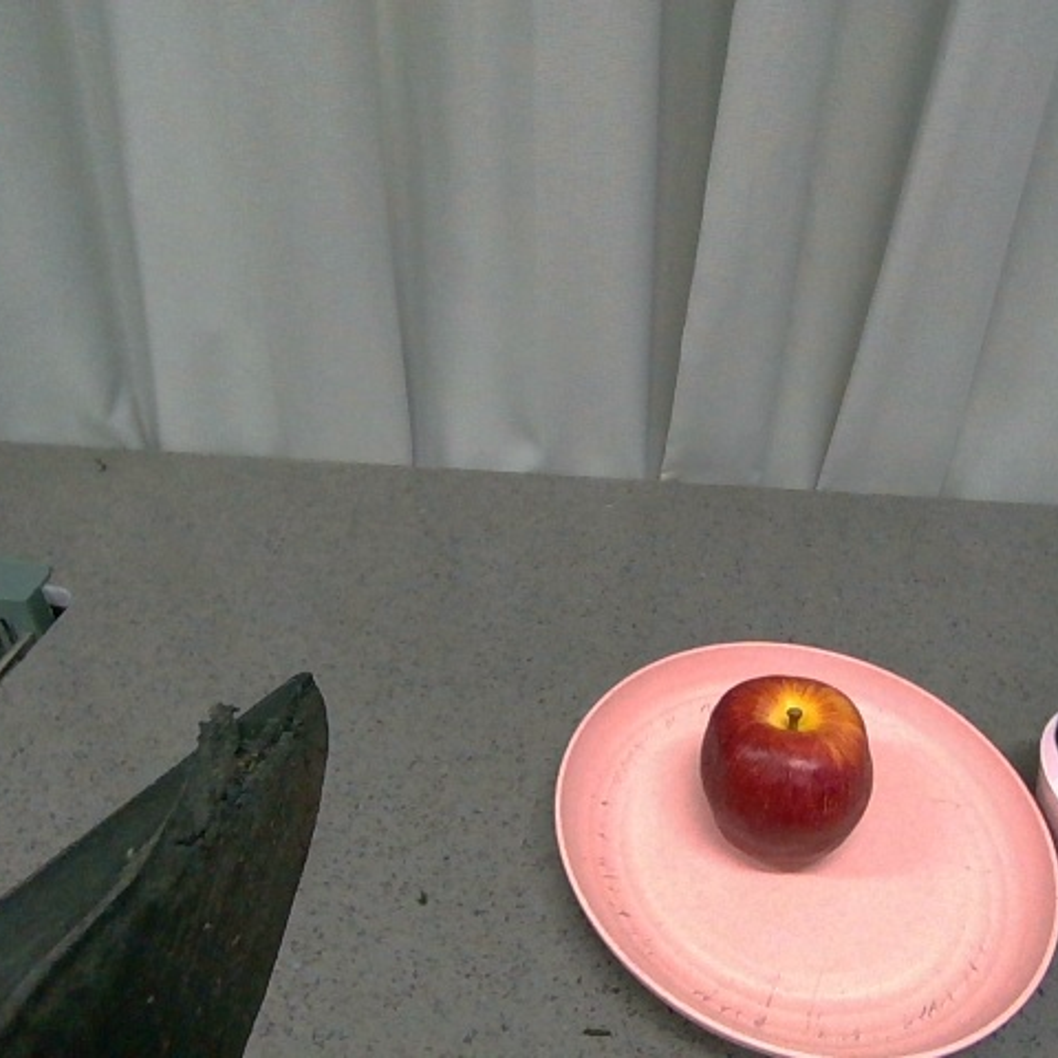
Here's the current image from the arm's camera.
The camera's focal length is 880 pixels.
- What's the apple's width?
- ~7.2 centimeters.
